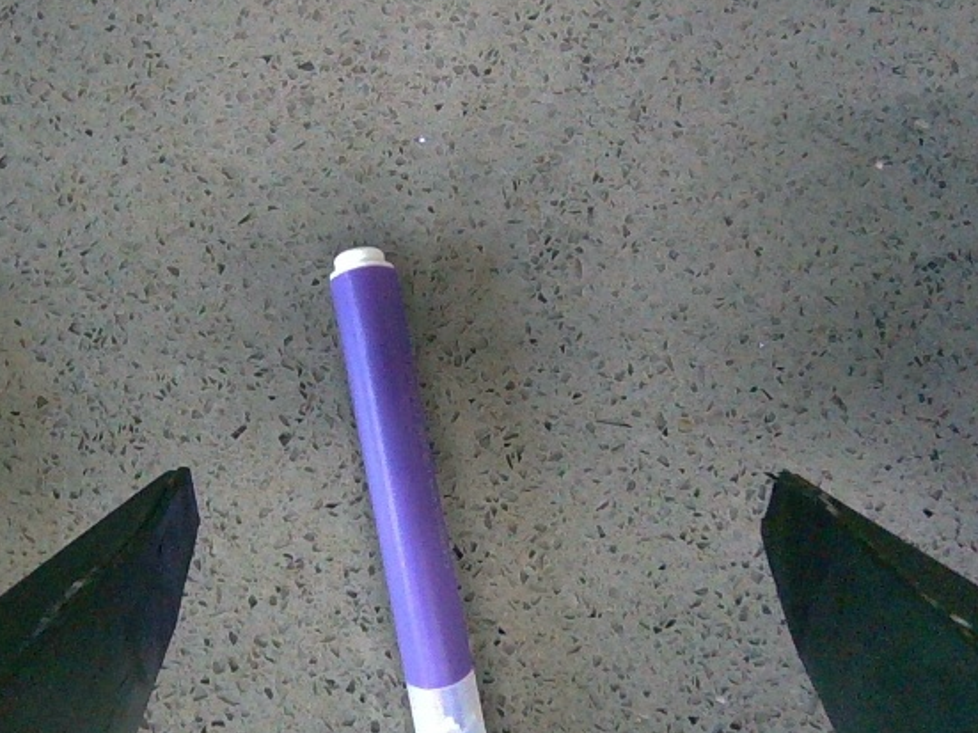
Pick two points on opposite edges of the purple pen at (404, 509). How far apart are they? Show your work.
Real size: about 1.4 cm
Edge pixels: (374, 516), (439, 503)
Size in pixels = sqrt((439 - 374)^2 + (516 - 503)^2) = 66 px
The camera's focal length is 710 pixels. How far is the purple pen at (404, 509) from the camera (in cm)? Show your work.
Distance = focal length * real size / size in pixels = 710 * 1.4 / 66 = 15.1 cm
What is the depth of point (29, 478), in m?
0.164
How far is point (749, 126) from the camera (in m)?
0.180
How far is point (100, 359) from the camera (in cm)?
16.9
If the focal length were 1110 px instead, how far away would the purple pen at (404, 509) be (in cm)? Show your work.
Distance = focal length * real size / size in pixels = 1110 * 1.4 / 66 = 23.5 cm
